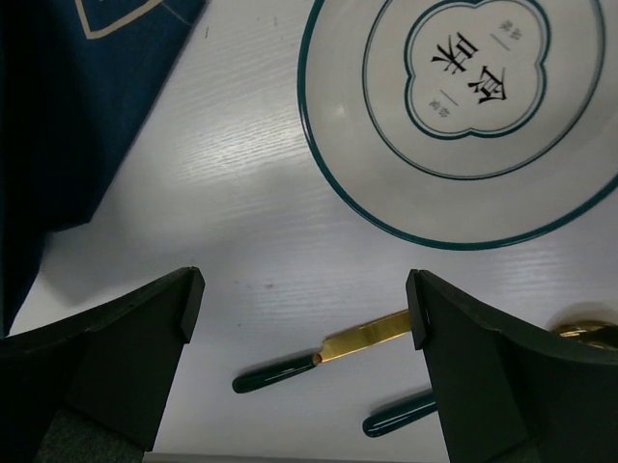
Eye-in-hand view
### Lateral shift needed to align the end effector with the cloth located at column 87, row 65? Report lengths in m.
Left 0.156 metres.

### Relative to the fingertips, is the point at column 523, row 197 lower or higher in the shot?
Higher.

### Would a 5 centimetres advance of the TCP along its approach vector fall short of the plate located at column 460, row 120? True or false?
True.

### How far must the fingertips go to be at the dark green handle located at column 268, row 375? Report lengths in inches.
7.1 inches.

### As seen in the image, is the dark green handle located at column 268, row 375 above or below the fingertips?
Below.

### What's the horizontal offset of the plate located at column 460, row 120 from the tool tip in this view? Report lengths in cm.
Right 8.4 centimetres.

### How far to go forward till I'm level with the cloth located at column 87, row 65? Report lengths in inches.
6.8 inches.

